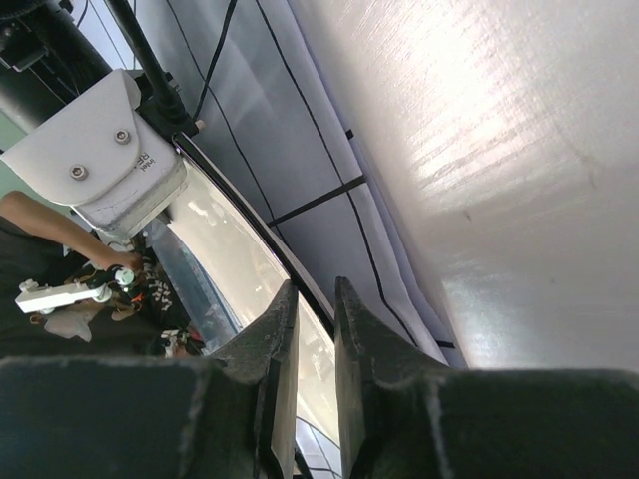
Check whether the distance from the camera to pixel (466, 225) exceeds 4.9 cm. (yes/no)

Yes.

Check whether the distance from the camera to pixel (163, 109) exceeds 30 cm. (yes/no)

No.

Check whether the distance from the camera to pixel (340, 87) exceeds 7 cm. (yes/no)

Yes.

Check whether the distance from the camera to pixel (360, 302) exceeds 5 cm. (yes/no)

Yes.

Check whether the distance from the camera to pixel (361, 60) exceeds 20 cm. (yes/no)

No.

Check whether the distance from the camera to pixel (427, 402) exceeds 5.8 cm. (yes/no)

No.

